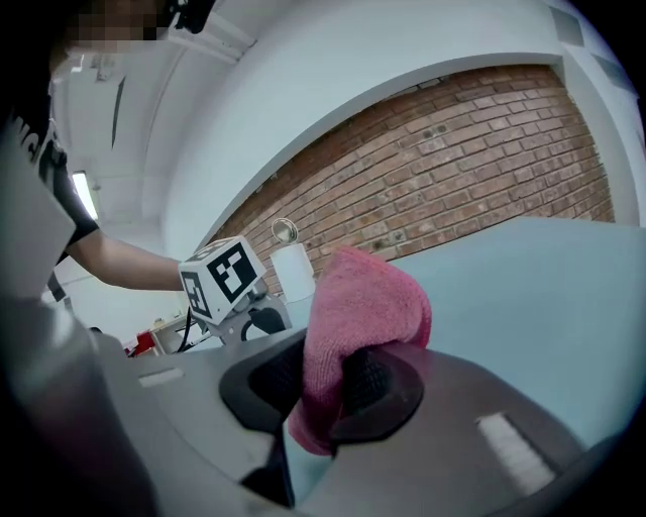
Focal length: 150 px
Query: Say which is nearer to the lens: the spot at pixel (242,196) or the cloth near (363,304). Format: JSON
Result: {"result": "cloth near (363,304)"}
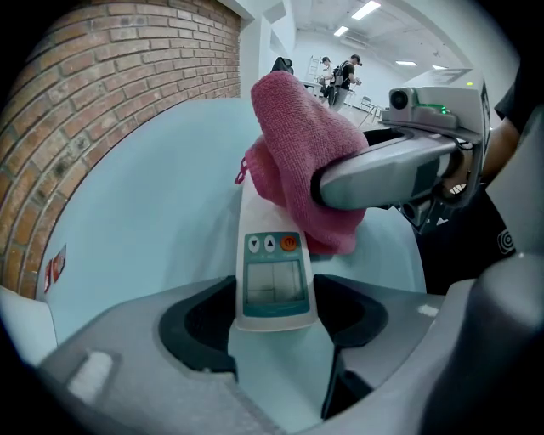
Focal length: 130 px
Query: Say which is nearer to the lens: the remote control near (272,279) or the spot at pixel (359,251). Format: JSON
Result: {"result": "remote control near (272,279)"}
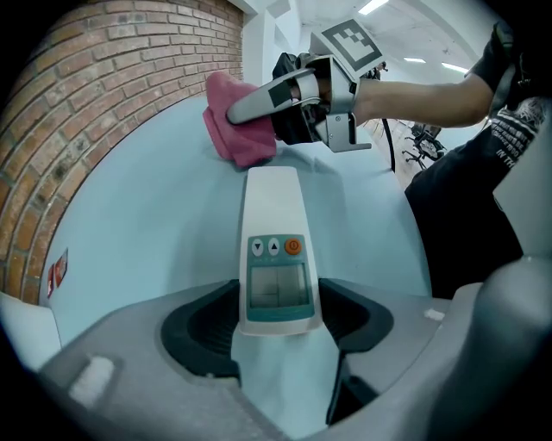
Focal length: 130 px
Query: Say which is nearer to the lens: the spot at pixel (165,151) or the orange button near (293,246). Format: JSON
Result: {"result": "orange button near (293,246)"}
